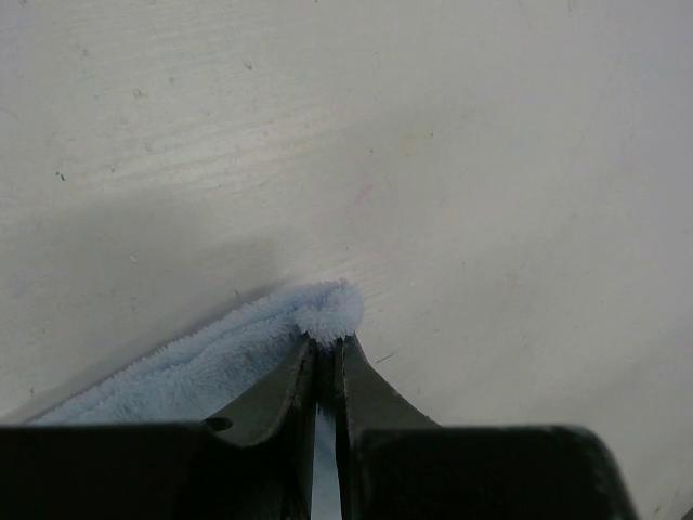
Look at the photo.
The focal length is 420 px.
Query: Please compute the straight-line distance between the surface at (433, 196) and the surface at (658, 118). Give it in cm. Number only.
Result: 19.5
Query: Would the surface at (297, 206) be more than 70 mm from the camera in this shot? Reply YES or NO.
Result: YES.
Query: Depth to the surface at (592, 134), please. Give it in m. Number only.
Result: 0.260
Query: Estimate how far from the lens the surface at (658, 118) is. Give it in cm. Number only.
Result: 28.6
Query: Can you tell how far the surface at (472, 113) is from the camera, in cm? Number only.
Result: 21.9
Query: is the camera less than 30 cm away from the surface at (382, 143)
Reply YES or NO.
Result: YES.
